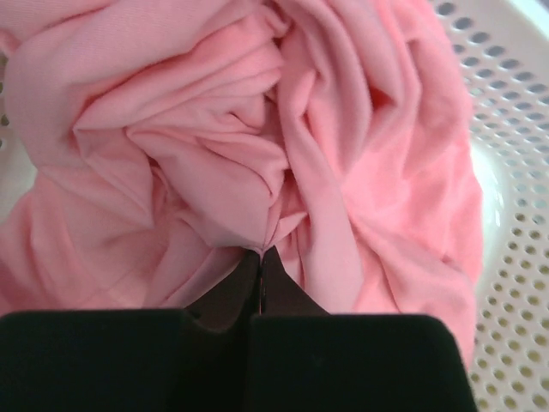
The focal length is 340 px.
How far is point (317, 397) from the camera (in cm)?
2.8
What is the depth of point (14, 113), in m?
0.113
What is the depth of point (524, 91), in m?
0.176
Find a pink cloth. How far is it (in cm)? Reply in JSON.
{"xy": [193, 132], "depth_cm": 13.5}
